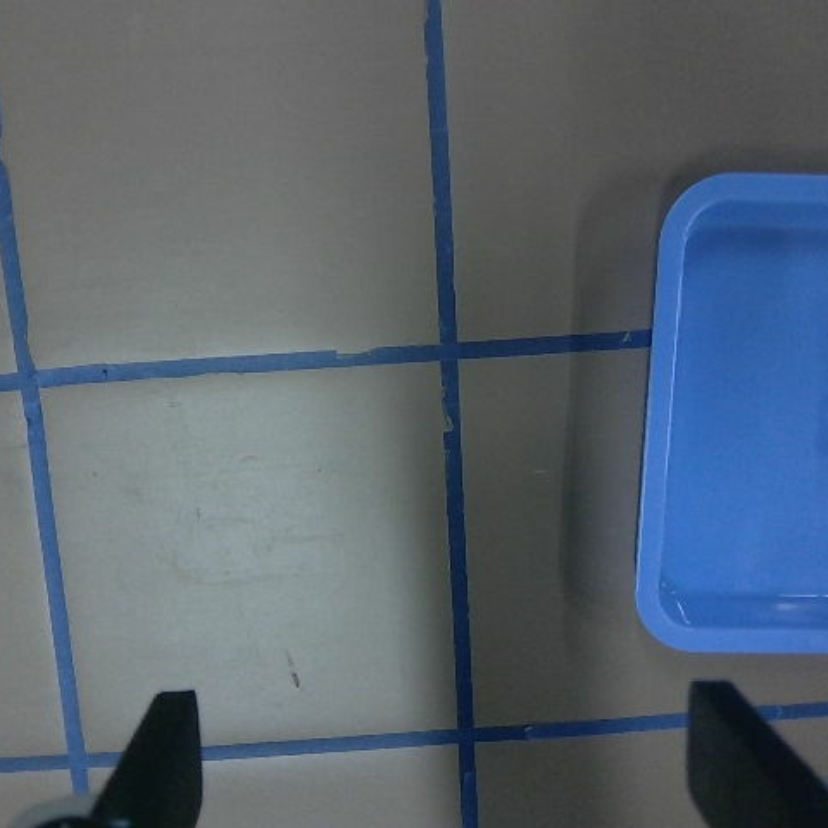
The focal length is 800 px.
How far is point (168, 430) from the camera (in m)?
0.461
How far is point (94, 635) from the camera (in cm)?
48.0
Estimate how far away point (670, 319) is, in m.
0.424
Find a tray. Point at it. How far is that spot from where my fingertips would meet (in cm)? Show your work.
Where the fingertips would meet: at (437, 704), depth ≈ 16.0 cm
Tray: at (751, 433), depth ≈ 46.6 cm
Ahead = object depth - fingertip depth = 46.6 - 16.0 = 30.6 cm
Right of the fingertips ≈ 20.7 cm
Down from the fingertips ≈ -4.8 cm
Total distance = √(ahead² + right² + down²) = √(30.6² + 20.7² + (-4.8)²) = 37.3 cm
